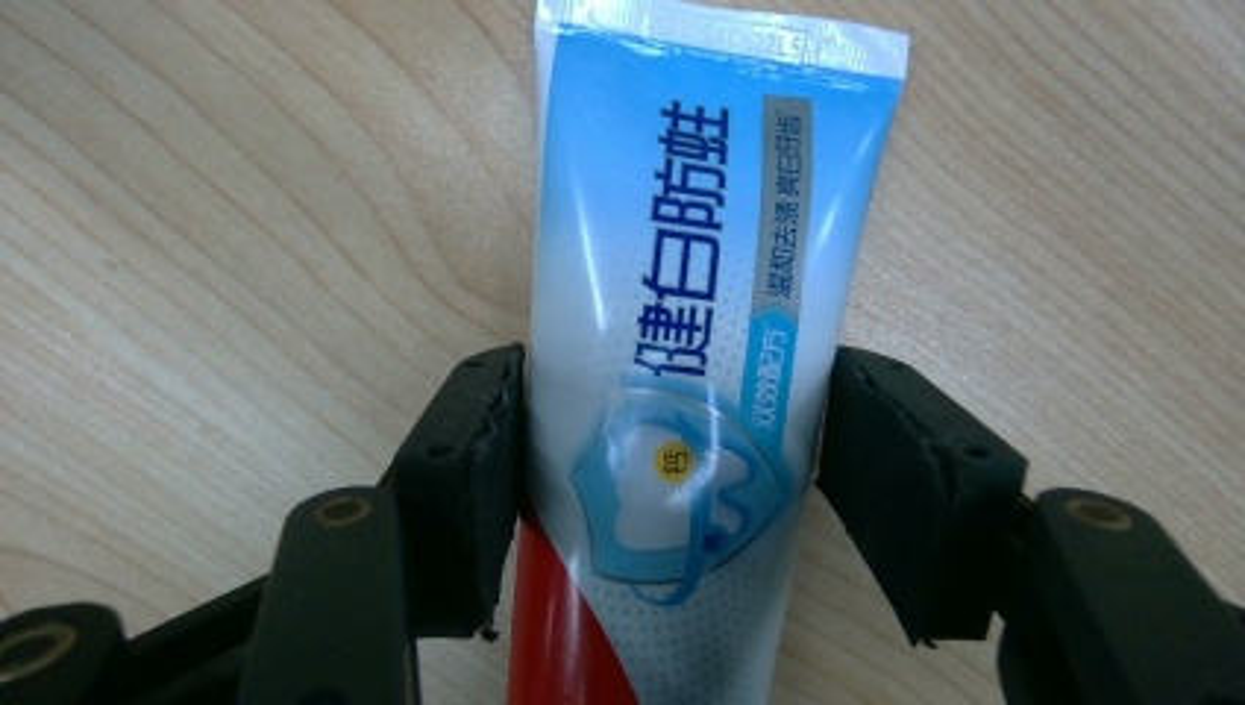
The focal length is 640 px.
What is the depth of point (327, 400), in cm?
11.3
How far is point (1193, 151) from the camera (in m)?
0.107
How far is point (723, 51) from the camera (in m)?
0.083
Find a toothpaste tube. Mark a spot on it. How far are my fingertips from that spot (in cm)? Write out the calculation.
Where the fingertips would meet: pixel (672, 389), depth: about 11.2 cm
Toothpaste tube: pixel (720, 110), depth: about 8.2 cm
Ahead = object depth - fingertip depth = 8.2 - 11.2 = -3.0 cm
Right of the fingertips: about 0.4 cm
Down from the fingertips: about -3.8 cm
Distance = sqrt(ahead^2 + right^2 + down^2) = sqrt((-3.0)^2 + 0.4^2 + (-3.8)^2) = 4.9 cm
